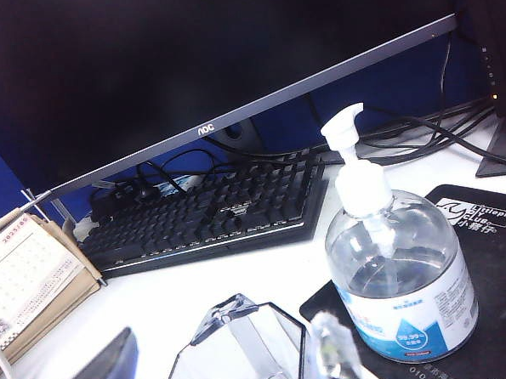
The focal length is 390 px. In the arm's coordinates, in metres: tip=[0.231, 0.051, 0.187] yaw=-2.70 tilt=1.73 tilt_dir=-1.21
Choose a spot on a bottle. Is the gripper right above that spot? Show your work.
Bottle: at (401, 279)
Spot straight below the gripper: below the picture
Offset right in the picture ≈ 0.052 m
Offset up in the picture ≈ 0.118 m
Picture right, in the arm's axes = (cos(yaw), sin(yaw)) = (cos(-2.70), sin(-2.70)) = (-0.904, -0.427)
Picture up, in the arm's axes = (-sin(yaw), cos(yaw)) = (0.427, -0.904)
Move = offset right · picture right + offset up · picture up = 0.052 · (-0.904, -0.427) + 0.118 · (0.427, -0.904) = (0.003, -0.129) m
New position = tip + move = (0.231, 0.051) + (0.003, -0.129) = (0.234, -0.078) m
Distance to move = √(0.003² + (-0.129)²) = 0.129 m
Lined up (within 0.02 m)? 0.129 ≥ 0.02, so no
